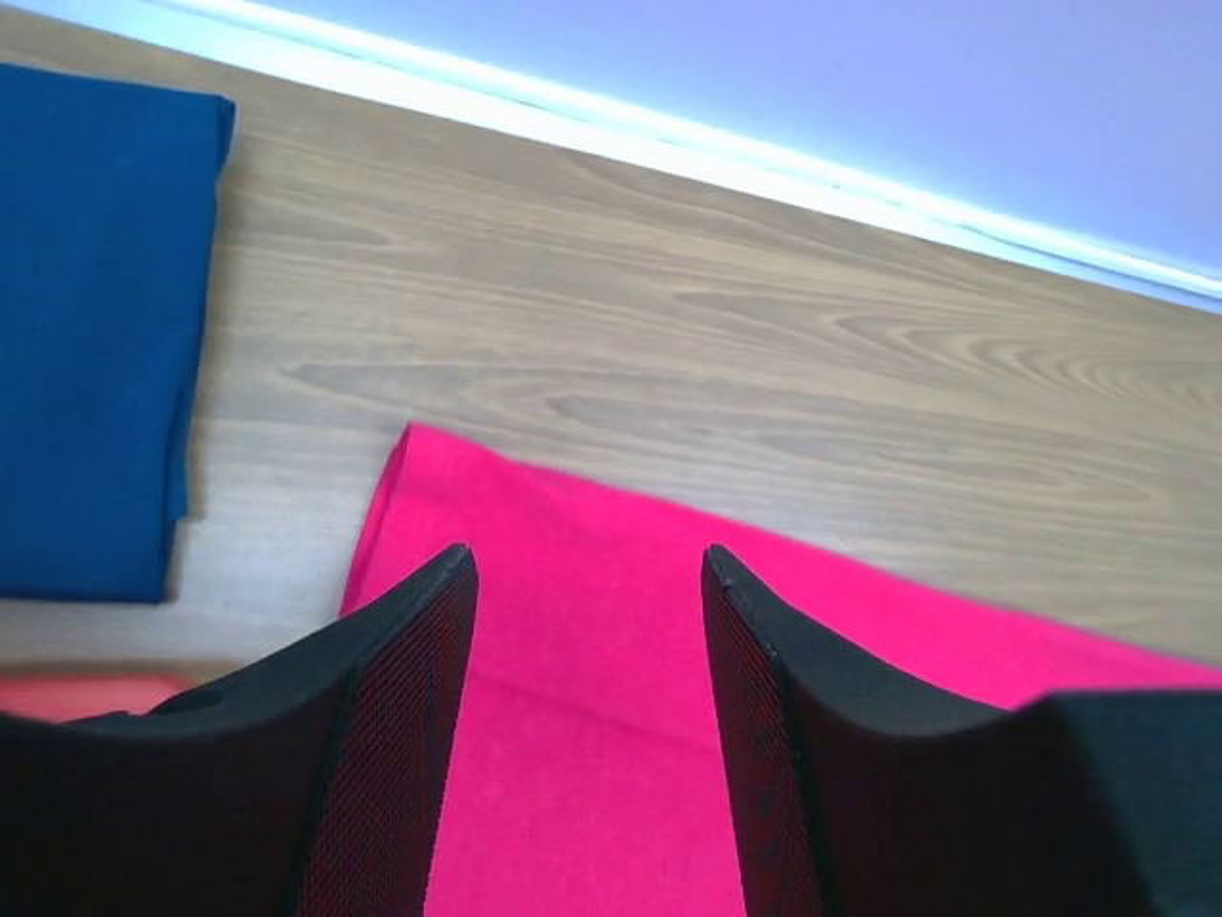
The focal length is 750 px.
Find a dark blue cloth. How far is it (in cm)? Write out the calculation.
Location: (107, 163)
Opposite edges: (103, 598), (117, 82)
Size in pixels = √((117 - 103)² + (598 - 82)²) = 516 px
Physical size ≈ 21.4 cm
Distance from the camera = focal length × physical size / size in pixels = 750 × 21.4 / 516 = 31.1 cm
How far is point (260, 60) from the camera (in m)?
0.359
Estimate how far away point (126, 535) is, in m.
0.292
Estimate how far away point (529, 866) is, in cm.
33.5
